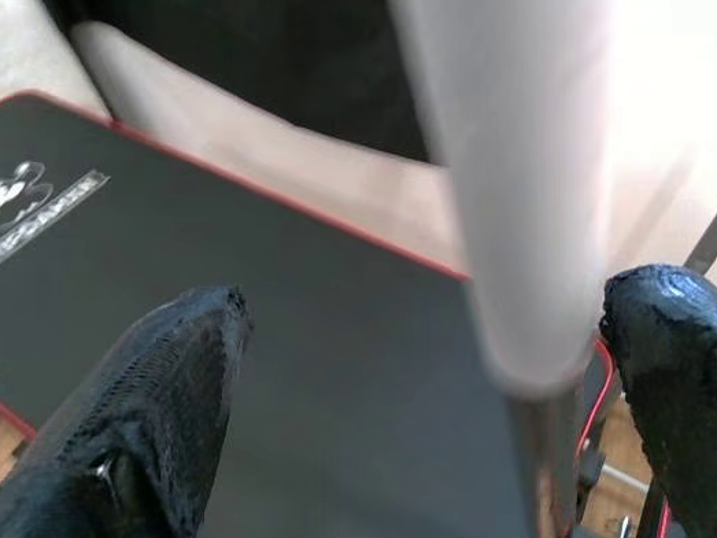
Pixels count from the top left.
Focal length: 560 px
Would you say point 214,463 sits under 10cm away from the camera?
yes
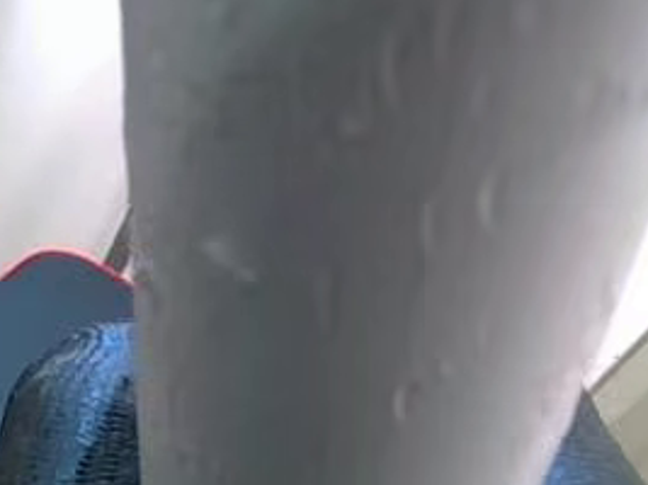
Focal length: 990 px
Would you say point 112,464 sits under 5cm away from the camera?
no
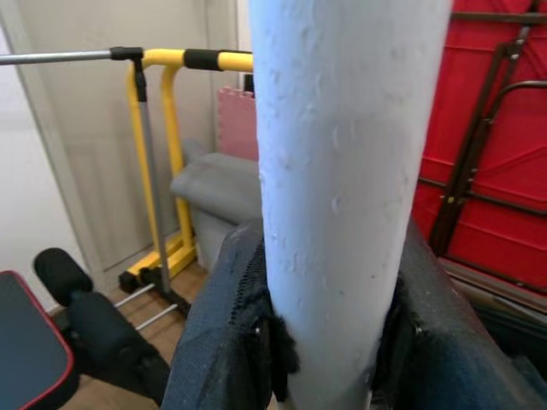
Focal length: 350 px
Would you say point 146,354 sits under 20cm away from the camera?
no
